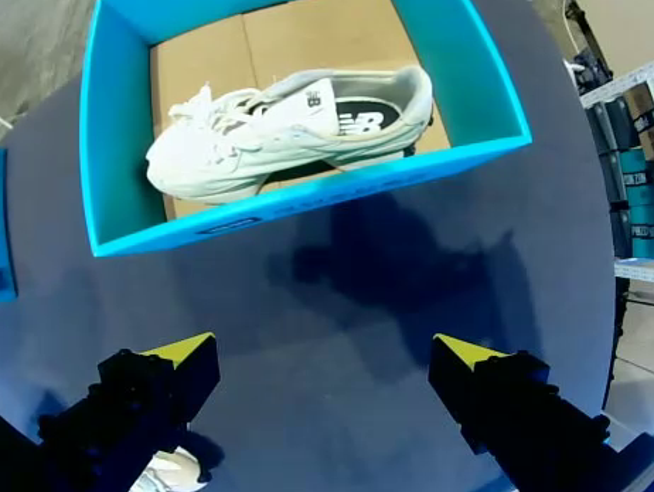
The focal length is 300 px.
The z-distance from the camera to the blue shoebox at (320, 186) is 7.4 in.
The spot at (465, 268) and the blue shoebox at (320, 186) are 9.4 in apart.
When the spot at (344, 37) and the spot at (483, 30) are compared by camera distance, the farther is the spot at (344, 37).
